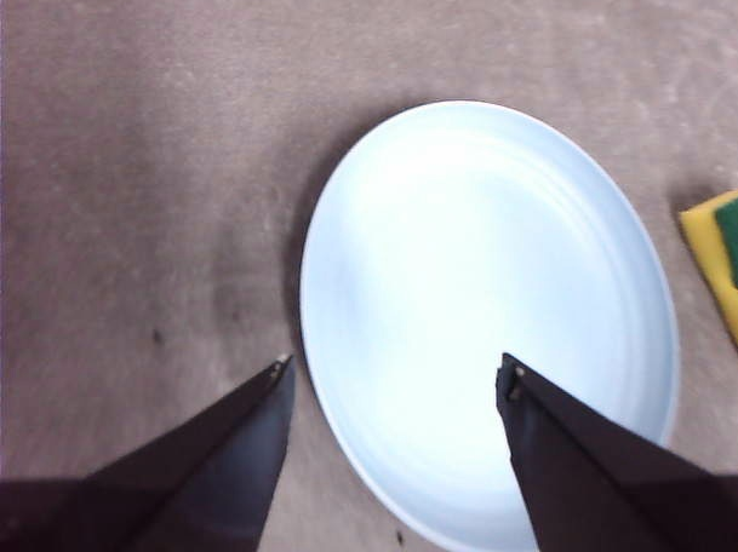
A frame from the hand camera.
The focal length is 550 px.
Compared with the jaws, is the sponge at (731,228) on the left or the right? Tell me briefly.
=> Right.
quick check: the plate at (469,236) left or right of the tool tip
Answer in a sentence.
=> I'd say right.
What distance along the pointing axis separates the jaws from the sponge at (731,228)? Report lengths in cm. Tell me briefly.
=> 21.1 centimetres from the fingertips.
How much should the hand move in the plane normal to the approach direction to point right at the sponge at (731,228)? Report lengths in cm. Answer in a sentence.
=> Shift 20.5 centimetres to the right and 2.7 centimetres down.
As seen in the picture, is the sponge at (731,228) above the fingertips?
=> Yes.
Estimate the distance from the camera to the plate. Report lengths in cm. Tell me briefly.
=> Looks like 28.3 centimetres.
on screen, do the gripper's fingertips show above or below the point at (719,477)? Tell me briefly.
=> The gripper's fingertips appear above the point at (719,477) in the photo.
